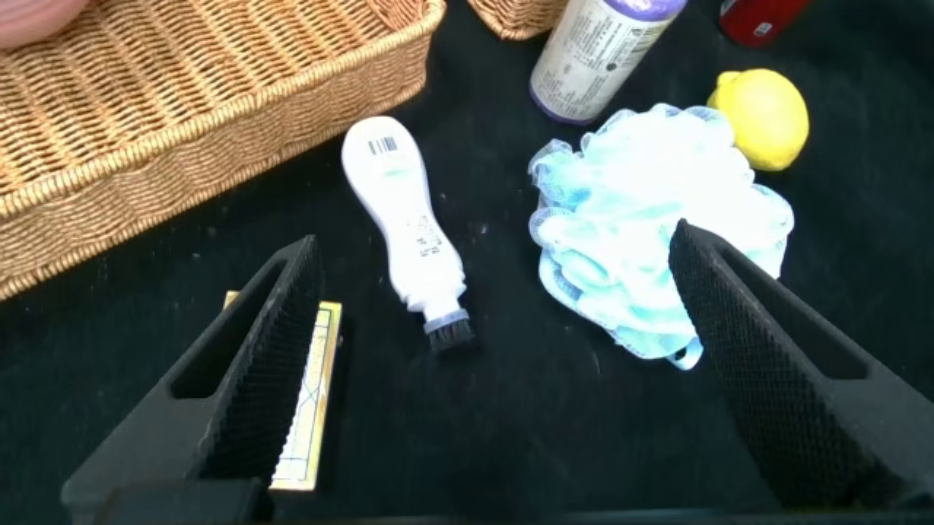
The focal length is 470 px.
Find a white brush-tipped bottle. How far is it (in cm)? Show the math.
Position in the image: (381, 155)
Edge pixels: (365, 120), (455, 344)
Apparent size = √((455 - 365)² + (344 - 120)²) = 241 px
True size ≈ 14.6 cm
Distance from the camera = focal length · true size / apparent size = 470 · 14.6 / 241 = 28.5 cm
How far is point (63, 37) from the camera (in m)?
0.291
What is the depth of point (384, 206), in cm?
27.7
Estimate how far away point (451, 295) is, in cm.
26.7
